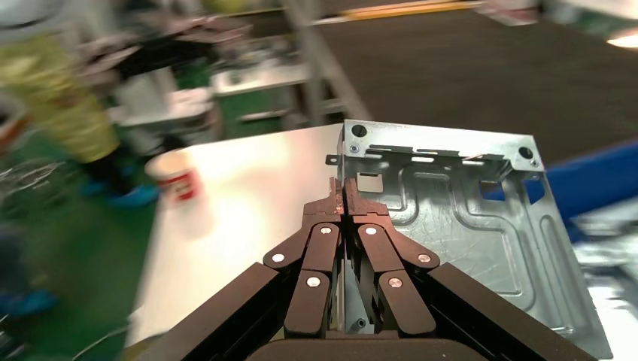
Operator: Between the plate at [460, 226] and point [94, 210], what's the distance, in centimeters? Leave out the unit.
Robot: 203.0
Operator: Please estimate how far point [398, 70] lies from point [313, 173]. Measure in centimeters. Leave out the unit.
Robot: 28.4
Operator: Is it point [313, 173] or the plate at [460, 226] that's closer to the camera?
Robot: plate at [460, 226]
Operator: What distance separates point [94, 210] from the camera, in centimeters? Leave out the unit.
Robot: 173.6
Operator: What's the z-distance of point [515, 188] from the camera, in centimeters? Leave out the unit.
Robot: 17.2
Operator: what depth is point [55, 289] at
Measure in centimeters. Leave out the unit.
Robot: 140.2
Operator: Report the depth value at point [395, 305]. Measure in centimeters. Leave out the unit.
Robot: 7.9
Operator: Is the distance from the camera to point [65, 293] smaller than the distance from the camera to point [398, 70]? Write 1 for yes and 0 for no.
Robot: 0
